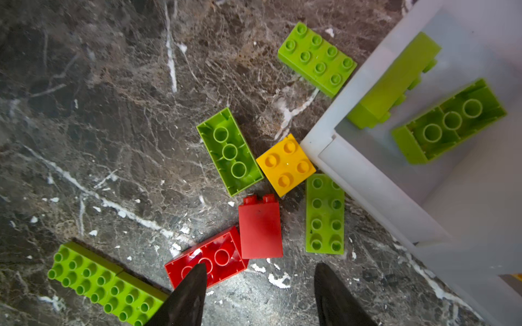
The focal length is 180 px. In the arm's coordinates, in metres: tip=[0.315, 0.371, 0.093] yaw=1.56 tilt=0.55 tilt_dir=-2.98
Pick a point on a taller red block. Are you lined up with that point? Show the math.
Taller red block: pixel (260, 228)
Going straight down, the gripper lands at: (263, 244)
Gap right in the image: about -0.002 m
Gap up in the image: about 0.011 m
Image right, in the arm's axes = (cos(yaw), sin(yaw)) = (cos(1.56), sin(1.56)) = (0.011, 1.000)
Image up, in the arm's axes = (-sin(yaw), cos(yaw)) = (-1.000, 0.011)
Move = gap right * image right + gap up * image up = -0.002 * (0.011, 1.000) + 0.011 * (-1.000, 0.011) = (-0.011, -0.002) m
Goal = tip + move = (0.315, 0.371) + (-0.011, -0.002) = (0.304, 0.369) m
Distance to move = sqrt((-0.011)^2 + (-0.002)^2) = 0.011 m
Lined up (within 0.02 m)? 0.011 < 0.02, so yes
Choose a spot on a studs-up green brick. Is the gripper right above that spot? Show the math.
Studs-up green brick: pixel (325, 215)
Going straight down, the gripper lands at: (263, 244)
Gap right in the image: about 0.052 m
Gap up in the image: about 0.018 m
Image right, in the arm's axes = (cos(yaw), sin(yaw)) = (cos(1.56), sin(1.56)) = (0.011, 1.000)
Image up, in the arm's axes = (-sin(yaw), cos(yaw)) = (-1.000, 0.011)
Move = gap right * image right + gap up * image up = 0.052 * (0.011, 1.000) + 0.018 * (-1.000, 0.011) = (-0.017, 0.052) m
Goal = tip + move = (0.315, 0.371) + (-0.017, 0.052) = (0.298, 0.423) m
Distance to move = sqrt((-0.017)^2 + 0.052^2) = 0.055 m
Lined up (within 0.02 m)? 0.055 >= 0.02, so no
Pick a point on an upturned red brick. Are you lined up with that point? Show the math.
Upturned red brick: pixel (215, 258)
Going straight down, the gripper lands at: (263, 244)
Gap right in the image: about -0.041 m
Gap up in the image: about -0.014 m
Image right, in the arm's axes = (cos(yaw), sin(yaw)) = (cos(1.56), sin(1.56)) = (0.011, 1.000)
Image up, in the arm's axes = (-sin(yaw), cos(yaw)) = (-1.000, 0.011)
Move = gap right * image right + gap up * image up = -0.041 * (0.011, 1.000) + (-0.014) * (-1.000, 0.011) = (0.014, -0.041) m
Goal = tip + move = (0.315, 0.371) + (0.014, -0.041) = (0.329, 0.330) m
Distance to move = sqrt(0.014^2 + (-0.041)^2) = 0.043 m
Lined up (within 0.02 m)? 0.043 >= 0.02, so no
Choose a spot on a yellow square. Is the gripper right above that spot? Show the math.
Yellow square: pixel (284, 165)
Going straight down, the gripper lands at: (263, 244)
Gap right in the image: about 0.016 m
Gap up in the image: about 0.055 m
Image right, in the arm's axes = (cos(yaw), sin(yaw)) = (cos(1.56), sin(1.56)) = (0.011, 1.000)
Image up, in the arm's axes = (-sin(yaw), cos(yaw)) = (-1.000, 0.011)
Move = gap right * image right + gap up * image up = 0.016 * (0.011, 1.000) + 0.055 * (-1.000, 0.011) = (-0.055, 0.017) m
Goal = tip + move = (0.315, 0.371) + (-0.055, 0.017) = (0.260, 0.388) m
Distance to move = sqrt((-0.055)^2 + 0.017^2) = 0.058 m
Lined up (within 0.02 m)? 0.058 >= 0.02, so no
